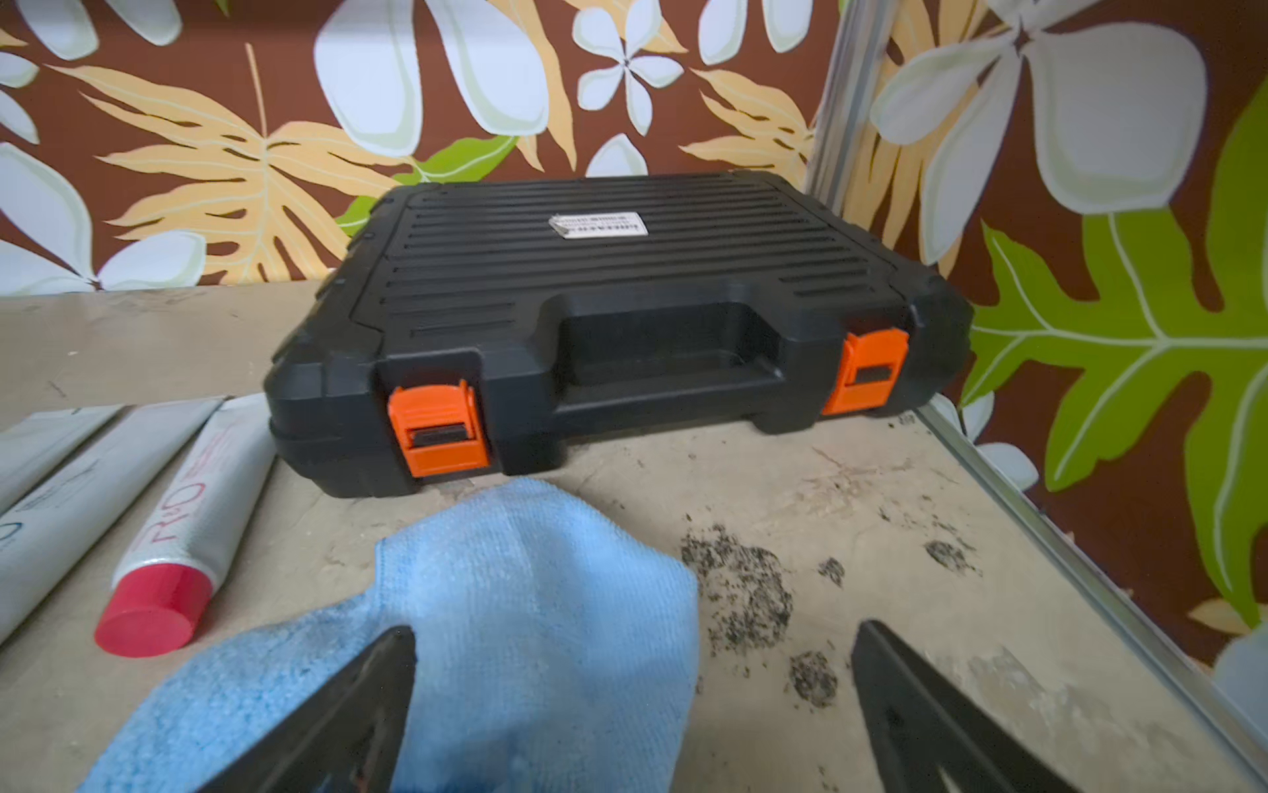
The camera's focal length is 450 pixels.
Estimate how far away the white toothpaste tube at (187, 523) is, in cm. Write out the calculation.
Actual size ≈ 3.8 cm
Opposite edges: (156, 506), (234, 551)
Apparent size = sqrt((234 - 156)^2 + (551 - 506)^2) = 90 px
Depth = focal length * actual size / apparent size = 450 * 3.8 / 90 = 19.0 cm
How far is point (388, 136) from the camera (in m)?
0.401
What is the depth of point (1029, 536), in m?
0.224
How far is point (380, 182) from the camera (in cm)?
42.0
